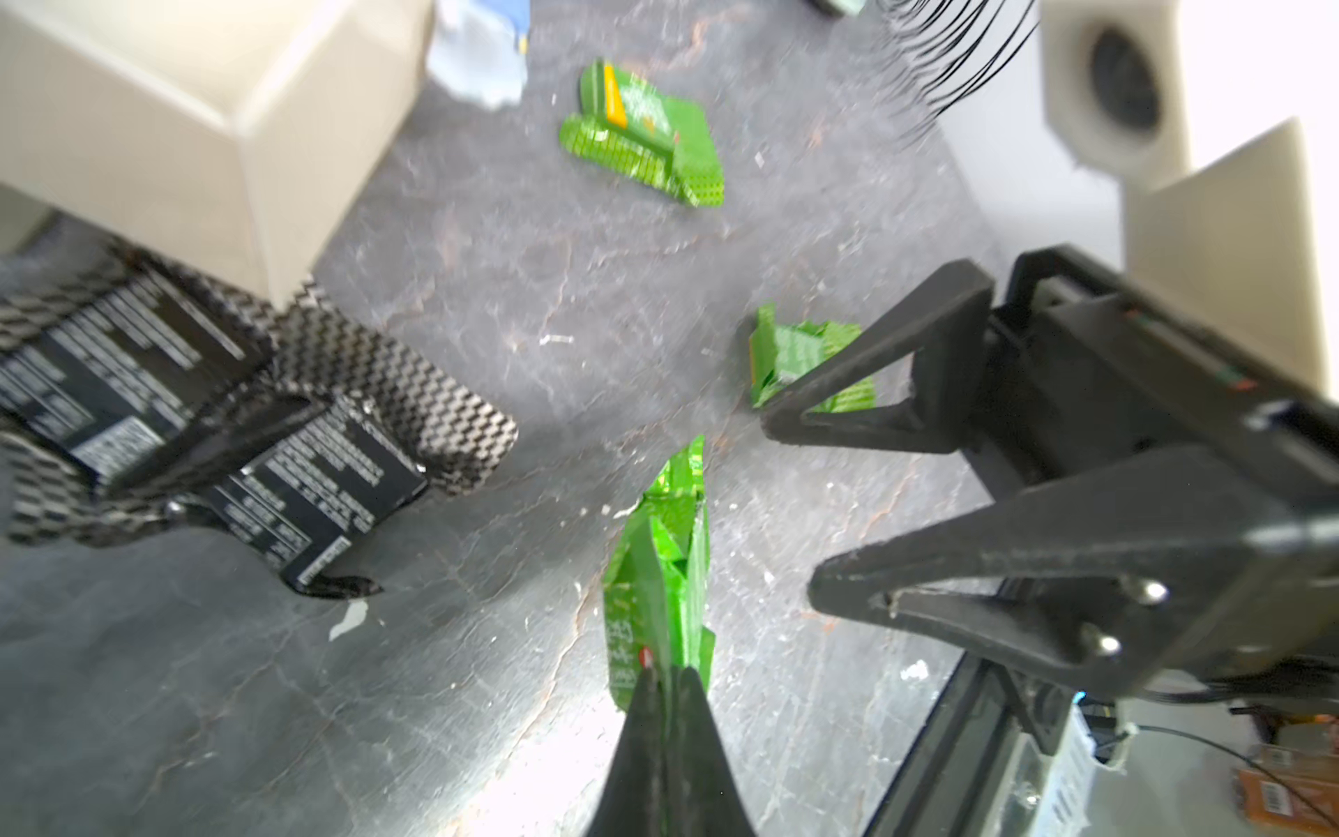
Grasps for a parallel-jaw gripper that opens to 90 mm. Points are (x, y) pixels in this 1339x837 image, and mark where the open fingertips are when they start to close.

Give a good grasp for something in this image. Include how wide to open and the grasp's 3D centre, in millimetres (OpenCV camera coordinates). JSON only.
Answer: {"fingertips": [[596, 50], [642, 206]], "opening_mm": 90, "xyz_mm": [-25, -146, 246]}

